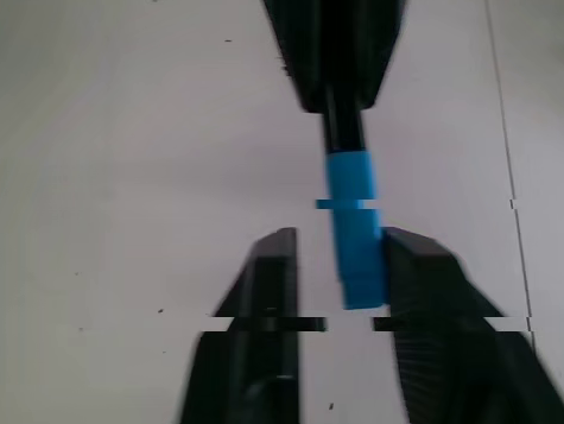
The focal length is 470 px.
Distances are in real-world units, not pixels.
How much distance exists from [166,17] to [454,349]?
18.9 cm

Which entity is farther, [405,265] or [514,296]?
[514,296]

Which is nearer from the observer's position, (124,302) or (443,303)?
(443,303)

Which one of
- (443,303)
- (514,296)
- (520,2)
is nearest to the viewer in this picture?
(443,303)

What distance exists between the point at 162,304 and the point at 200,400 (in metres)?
0.114

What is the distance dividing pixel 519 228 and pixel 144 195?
7.64 inches

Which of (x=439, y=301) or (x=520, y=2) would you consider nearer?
(x=439, y=301)

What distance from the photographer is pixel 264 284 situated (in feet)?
0.257

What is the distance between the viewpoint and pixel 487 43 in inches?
11.23

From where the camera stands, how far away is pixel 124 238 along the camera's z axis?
17.0 cm

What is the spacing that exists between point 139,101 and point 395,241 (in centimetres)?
13.6

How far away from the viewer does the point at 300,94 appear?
0.097 meters

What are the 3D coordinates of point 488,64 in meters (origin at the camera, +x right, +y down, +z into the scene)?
(0.123, -0.088, 0.280)

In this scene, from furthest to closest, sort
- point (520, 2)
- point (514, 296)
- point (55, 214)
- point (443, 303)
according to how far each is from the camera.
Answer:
point (520, 2) → point (514, 296) → point (55, 214) → point (443, 303)

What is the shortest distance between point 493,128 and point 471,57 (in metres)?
0.046

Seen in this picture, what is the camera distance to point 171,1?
20.6cm

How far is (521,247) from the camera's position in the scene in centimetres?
24.8

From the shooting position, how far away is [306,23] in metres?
0.084

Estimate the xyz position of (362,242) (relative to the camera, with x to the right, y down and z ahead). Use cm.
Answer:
(1.6, 0.6, 9.4)

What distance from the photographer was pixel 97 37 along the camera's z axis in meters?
0.189

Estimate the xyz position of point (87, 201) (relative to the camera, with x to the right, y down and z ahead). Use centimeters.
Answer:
(-7.1, -0.4, 16.9)

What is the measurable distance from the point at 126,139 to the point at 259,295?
127 millimetres

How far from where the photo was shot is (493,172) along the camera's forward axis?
256mm
